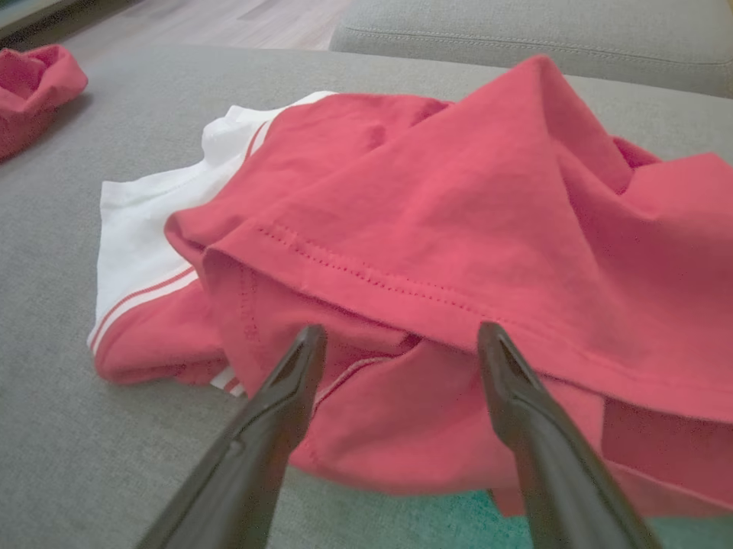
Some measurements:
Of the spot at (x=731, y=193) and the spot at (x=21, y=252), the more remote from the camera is the spot at (x=21, y=252).
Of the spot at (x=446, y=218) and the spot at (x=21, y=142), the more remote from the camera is the spot at (x=21, y=142).
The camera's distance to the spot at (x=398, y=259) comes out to 12.3 centimetres.
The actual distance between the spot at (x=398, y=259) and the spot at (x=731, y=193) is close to 11.9 centimetres.
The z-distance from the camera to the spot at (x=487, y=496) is 12.6 centimetres.
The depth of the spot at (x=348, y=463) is 11.9 centimetres.
